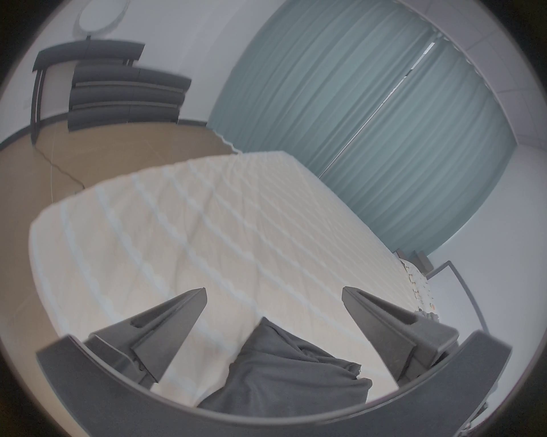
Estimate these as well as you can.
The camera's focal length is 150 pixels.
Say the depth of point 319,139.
136.0 centimetres.
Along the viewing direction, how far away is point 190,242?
23.3 centimetres.
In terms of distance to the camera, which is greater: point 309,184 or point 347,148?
Point 347,148.
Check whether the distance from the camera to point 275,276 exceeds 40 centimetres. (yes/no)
No.
